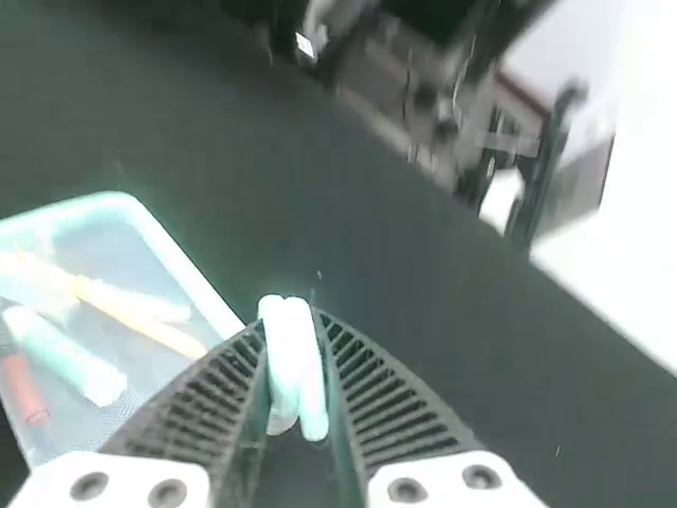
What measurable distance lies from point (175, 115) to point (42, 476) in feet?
1.256

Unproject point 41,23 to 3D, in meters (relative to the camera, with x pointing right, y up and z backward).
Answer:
(-0.244, 0.189, -0.403)

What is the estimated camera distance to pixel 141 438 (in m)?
0.087

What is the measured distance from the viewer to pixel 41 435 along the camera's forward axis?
11.72 inches

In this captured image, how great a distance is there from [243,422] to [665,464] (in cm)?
51.9

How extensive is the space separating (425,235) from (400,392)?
36.7cm

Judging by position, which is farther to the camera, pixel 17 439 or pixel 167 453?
pixel 17 439

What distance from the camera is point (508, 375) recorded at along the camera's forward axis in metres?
0.430

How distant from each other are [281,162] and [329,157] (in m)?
0.048

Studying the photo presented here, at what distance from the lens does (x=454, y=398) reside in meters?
0.403

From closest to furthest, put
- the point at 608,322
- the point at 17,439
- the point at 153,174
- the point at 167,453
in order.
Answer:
the point at 167,453 < the point at 17,439 < the point at 153,174 < the point at 608,322

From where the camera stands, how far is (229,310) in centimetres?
36.6

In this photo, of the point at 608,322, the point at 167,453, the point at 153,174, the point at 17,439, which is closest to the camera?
the point at 167,453

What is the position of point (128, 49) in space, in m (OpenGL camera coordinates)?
(-0.178, 0.175, -0.423)

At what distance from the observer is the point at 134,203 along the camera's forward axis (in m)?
0.373

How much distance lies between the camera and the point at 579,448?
0.427 metres

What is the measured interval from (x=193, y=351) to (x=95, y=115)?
0.679 feet

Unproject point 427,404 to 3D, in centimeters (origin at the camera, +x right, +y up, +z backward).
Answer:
(1.9, -3.1, -9.5)

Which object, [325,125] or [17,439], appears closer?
[17,439]

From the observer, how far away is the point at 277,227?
407mm

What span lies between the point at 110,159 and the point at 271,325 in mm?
314

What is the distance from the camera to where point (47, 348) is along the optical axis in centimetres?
31.5

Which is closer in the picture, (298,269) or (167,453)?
(167,453)
